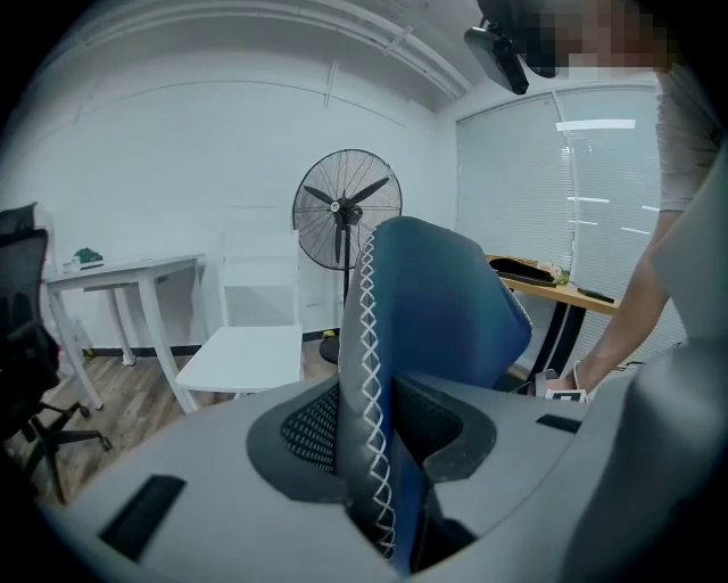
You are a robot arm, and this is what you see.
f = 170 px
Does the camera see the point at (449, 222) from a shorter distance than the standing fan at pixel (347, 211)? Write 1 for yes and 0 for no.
0

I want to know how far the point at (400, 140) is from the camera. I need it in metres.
Around 1.355 metres

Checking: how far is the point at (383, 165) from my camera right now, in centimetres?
Around 84.8 centimetres

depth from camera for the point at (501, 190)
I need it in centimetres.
Around 113.2 centimetres

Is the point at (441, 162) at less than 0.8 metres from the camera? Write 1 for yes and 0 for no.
0

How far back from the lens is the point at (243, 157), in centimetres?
Around 84.2 centimetres

